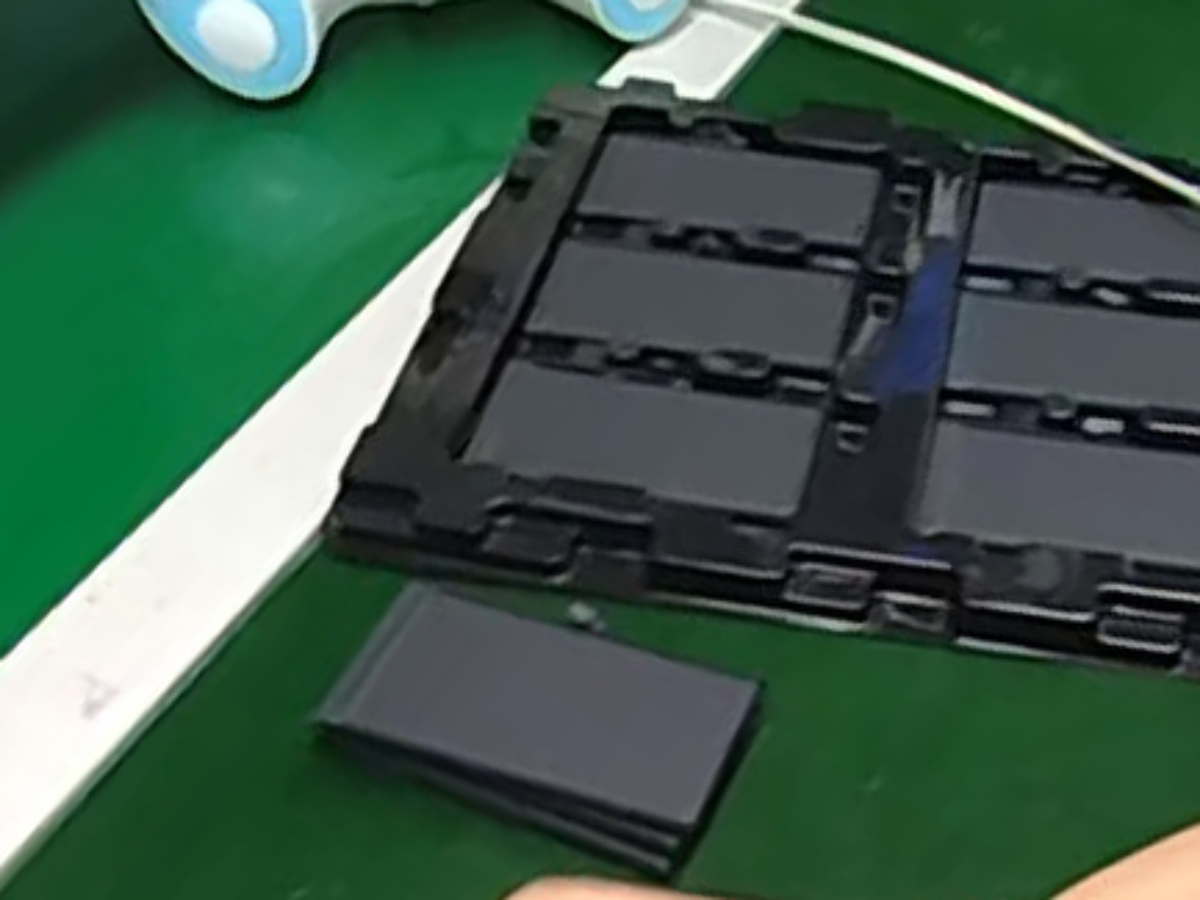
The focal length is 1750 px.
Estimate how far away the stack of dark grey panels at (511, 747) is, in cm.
39.0
